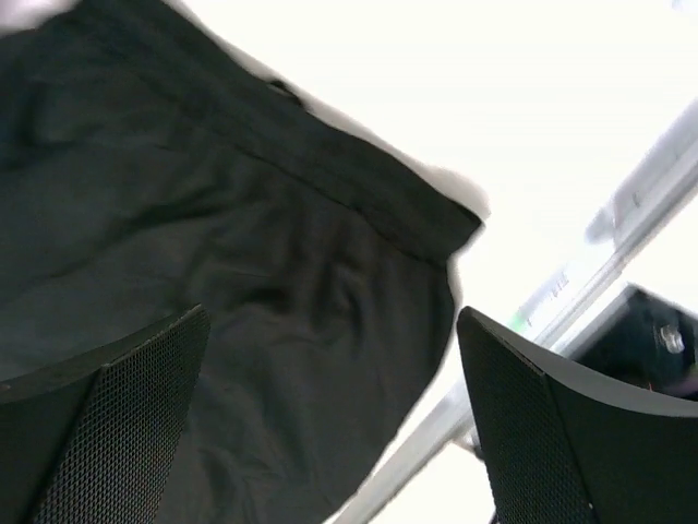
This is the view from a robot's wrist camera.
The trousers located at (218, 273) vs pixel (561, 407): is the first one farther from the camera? Yes.
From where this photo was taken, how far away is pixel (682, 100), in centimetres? 22.9 centimetres.
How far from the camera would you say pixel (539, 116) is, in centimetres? 24.7 centimetres.
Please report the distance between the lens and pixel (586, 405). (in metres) 0.071 metres.
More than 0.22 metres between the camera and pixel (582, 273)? Yes.
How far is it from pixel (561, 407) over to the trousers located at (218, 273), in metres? 0.290 metres.
